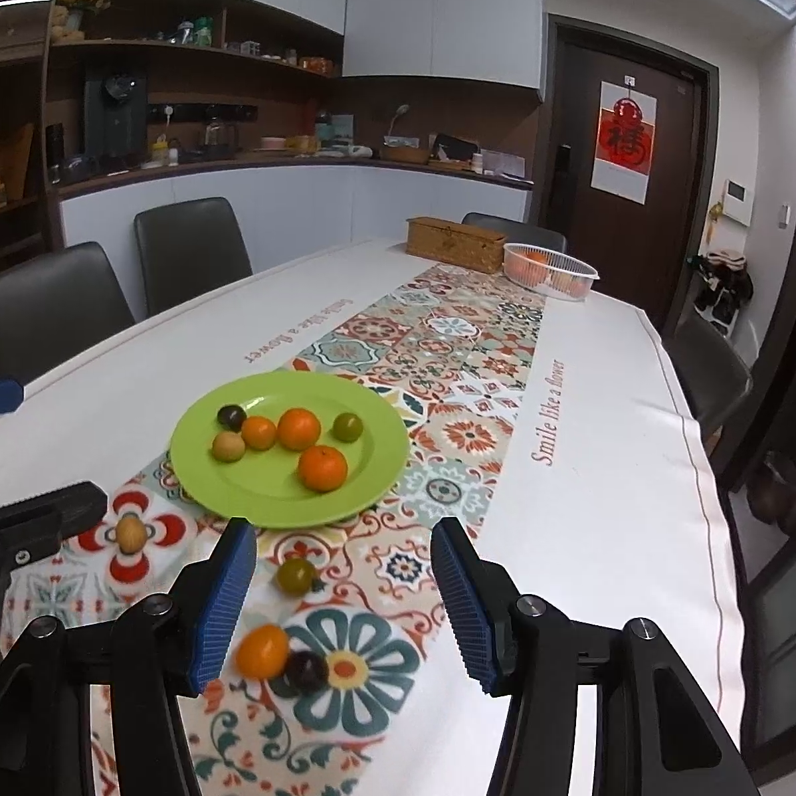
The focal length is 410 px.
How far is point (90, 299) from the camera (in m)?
0.813
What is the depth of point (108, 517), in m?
0.300
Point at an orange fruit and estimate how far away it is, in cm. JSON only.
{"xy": [262, 651], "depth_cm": 20.1}
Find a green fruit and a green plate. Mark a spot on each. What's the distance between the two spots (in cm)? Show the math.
Green fruit: pixel (296, 577), depth ≈ 25.1 cm
Green plate: pixel (378, 474), depth ≈ 34.0 cm
Difference in the image plane ≈ 8.1 cm
Depth difference = 34.0 - 25.1 = 8.9 cm
Straight-line distance = sqrt(difference in the image plane^2 + depth difference^2) = sqrt(8.1^2 + 8.9^2) = 12.0 cm
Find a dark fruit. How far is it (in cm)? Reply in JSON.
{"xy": [306, 671], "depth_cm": 19.7}
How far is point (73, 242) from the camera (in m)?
0.831
